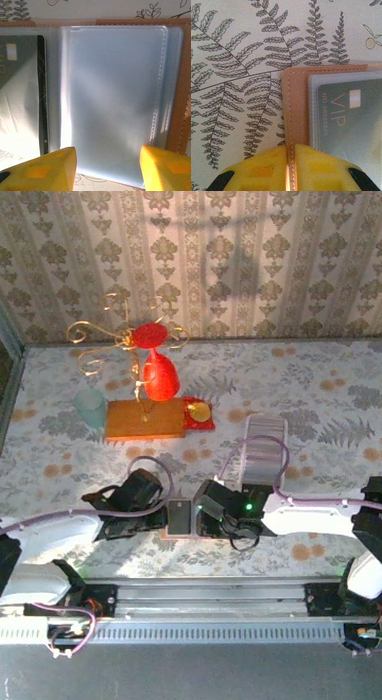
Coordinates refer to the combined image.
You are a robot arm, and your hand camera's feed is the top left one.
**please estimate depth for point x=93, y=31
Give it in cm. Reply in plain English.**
Point x=93, y=31 is at a depth of 8.9 centimeters.

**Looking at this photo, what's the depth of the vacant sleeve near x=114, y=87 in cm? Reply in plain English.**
The vacant sleeve near x=114, y=87 sits 9.1 centimeters from the camera.

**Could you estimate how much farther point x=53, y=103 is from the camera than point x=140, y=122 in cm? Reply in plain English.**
Point x=53, y=103 is farther from the camera than point x=140, y=122 by 2.1 centimeters.

